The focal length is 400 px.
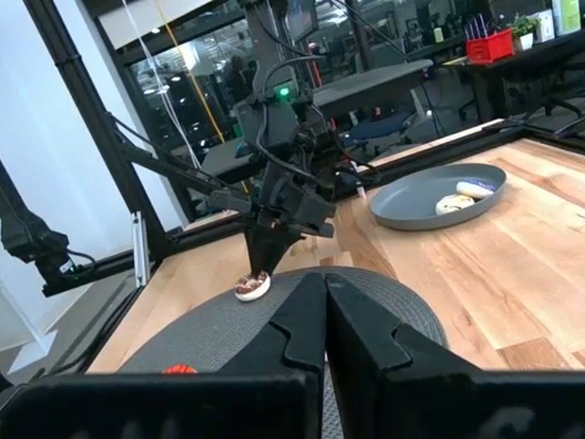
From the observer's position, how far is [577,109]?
3099 mm

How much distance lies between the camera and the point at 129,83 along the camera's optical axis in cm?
373.2

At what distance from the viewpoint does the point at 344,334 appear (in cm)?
7.8

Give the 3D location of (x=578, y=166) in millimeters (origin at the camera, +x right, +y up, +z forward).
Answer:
(389, 72, 538)

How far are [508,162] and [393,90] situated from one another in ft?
1.798

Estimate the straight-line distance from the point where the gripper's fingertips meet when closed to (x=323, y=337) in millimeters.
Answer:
39

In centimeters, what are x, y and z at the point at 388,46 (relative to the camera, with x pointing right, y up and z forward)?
(78.6, 141.8, 326.2)

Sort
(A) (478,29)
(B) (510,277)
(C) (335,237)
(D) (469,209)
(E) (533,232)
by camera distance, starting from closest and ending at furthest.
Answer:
(B) (510,277), (E) (533,232), (D) (469,209), (C) (335,237), (A) (478,29)

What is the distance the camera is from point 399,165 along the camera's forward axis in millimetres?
789

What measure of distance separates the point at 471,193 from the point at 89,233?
10.487 ft

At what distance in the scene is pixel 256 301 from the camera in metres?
0.496

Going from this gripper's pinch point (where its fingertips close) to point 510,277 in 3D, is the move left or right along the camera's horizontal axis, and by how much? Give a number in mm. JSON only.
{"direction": "right", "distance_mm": 198}

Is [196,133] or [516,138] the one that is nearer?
[516,138]

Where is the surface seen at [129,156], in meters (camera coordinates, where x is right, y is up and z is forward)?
(-0.300, 0.116, 0.726)

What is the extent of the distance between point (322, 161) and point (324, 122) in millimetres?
76

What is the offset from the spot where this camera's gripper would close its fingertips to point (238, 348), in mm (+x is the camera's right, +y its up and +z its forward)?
(-67, -117, 310)

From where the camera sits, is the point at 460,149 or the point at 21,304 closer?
the point at 460,149

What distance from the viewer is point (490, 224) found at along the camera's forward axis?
478 millimetres

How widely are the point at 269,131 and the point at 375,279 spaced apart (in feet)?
0.686

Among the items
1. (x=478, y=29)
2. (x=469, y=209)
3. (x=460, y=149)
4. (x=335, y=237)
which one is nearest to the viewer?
(x=469, y=209)

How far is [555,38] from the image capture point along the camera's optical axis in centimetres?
213.6

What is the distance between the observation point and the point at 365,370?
0.066 meters

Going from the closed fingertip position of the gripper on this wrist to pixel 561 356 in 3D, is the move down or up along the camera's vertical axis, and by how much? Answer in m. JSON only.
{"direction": "down", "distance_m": 0.078}

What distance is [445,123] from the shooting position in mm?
3367

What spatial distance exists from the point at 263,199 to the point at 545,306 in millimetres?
310

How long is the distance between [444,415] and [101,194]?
11.767ft

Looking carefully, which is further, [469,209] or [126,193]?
[126,193]
